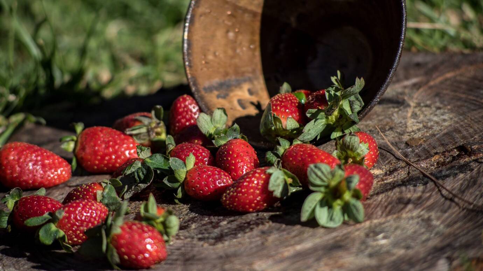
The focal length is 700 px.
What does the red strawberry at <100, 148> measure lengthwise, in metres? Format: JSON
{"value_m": 0.049}

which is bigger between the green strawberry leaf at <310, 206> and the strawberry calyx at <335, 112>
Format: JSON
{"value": "strawberry calyx"}

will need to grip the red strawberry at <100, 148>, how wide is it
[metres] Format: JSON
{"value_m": 0.031}

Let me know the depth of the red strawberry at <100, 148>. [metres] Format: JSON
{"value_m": 0.462}

